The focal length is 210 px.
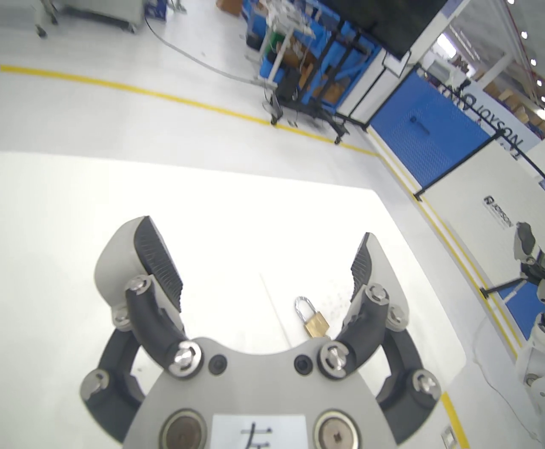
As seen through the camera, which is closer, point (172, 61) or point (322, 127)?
point (172, 61)

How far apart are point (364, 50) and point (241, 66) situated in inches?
65.08

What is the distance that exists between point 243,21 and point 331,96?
10.531 feet

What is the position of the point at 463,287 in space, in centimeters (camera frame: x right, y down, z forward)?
(216.8, 68.0, 207.0)

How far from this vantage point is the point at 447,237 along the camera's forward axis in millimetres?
2461

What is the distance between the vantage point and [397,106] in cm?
279.5

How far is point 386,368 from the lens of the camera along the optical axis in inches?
15.25

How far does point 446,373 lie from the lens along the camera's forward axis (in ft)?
1.486

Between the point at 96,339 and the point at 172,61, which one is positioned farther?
the point at 172,61

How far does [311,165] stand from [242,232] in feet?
5.840

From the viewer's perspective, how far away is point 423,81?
2.480m

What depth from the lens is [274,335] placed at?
32.9 cm

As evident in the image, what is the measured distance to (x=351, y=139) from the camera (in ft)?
9.164

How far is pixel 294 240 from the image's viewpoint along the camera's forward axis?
17.69 inches

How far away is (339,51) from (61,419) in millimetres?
3251

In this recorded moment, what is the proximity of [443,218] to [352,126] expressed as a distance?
1813mm

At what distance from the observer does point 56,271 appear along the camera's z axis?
246mm

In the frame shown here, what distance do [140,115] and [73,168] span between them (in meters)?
1.400

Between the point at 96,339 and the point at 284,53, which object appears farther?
the point at 284,53

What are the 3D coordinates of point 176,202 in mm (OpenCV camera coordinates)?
(-161, -41, 372)

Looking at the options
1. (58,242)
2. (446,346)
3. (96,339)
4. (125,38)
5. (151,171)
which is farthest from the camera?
(125,38)

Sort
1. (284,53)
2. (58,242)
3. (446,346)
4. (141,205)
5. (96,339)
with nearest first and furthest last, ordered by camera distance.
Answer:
(96,339)
(58,242)
(141,205)
(446,346)
(284,53)

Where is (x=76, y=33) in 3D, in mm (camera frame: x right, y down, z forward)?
(-1679, -1713, 1578)
